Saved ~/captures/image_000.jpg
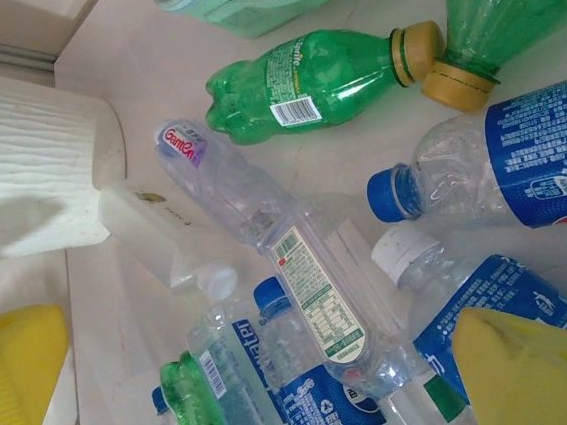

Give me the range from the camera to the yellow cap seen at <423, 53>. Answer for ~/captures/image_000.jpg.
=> 0.196 meters
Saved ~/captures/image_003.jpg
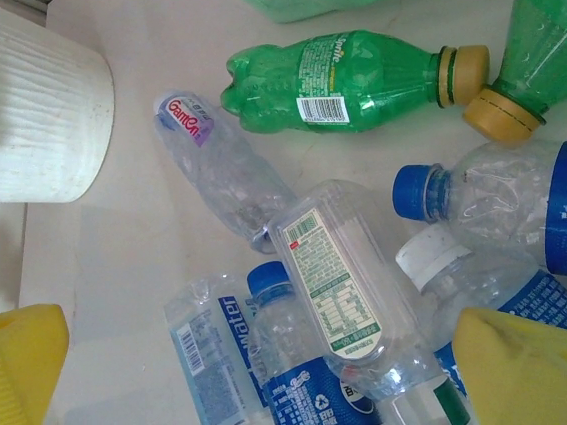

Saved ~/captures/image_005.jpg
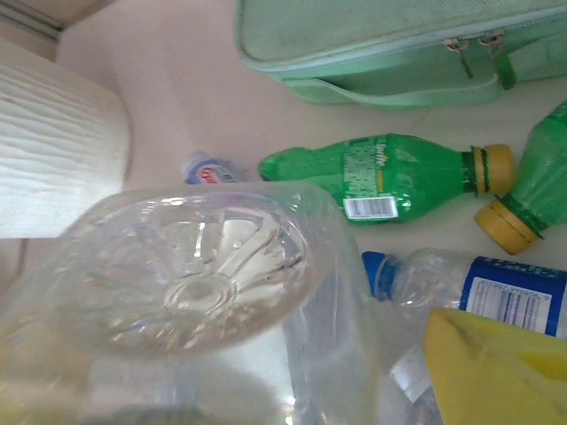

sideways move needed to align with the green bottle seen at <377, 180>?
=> Right by 0.072 meters
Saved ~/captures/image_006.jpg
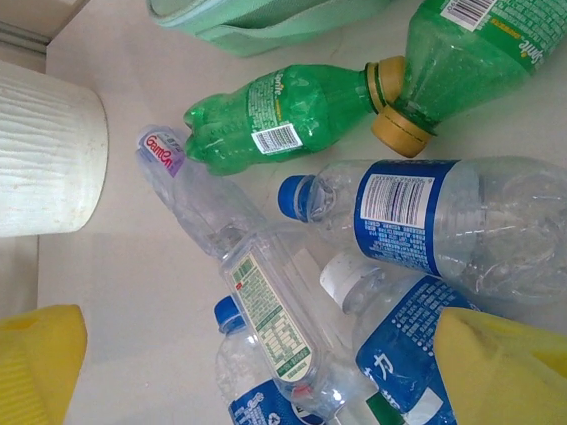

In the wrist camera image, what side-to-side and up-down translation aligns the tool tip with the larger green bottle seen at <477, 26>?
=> Right by 0.091 meters / up by 0.058 meters
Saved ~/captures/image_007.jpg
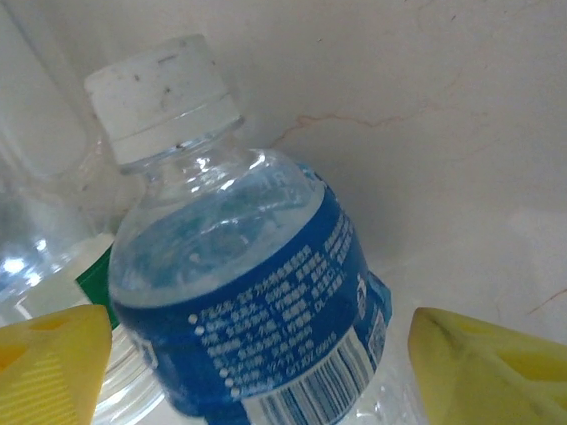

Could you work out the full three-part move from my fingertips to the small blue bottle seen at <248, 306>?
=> Left by 0.002 meters / up by 0.018 meters / back by 0.013 meters
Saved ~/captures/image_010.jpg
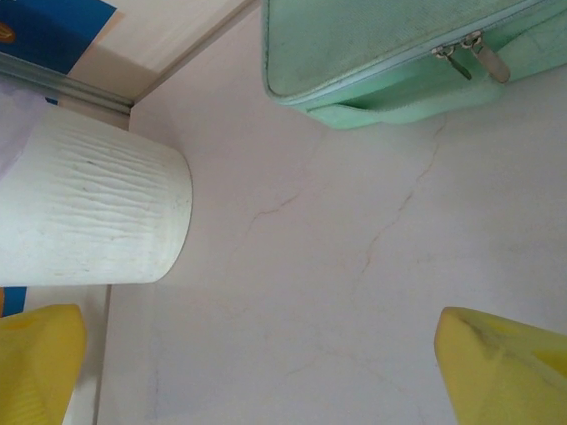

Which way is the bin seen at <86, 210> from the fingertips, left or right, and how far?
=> Left by 0.201 meters
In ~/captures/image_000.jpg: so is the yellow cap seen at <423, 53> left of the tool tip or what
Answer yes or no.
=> No
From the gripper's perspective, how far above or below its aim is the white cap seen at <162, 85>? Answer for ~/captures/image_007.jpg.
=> Up by 0.054 meters
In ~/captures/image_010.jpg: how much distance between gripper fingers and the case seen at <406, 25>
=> 0.222 meters
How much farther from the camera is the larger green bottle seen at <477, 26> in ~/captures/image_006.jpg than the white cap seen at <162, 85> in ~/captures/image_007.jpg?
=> 0.083 meters
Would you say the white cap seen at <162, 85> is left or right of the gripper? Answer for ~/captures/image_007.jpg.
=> Left
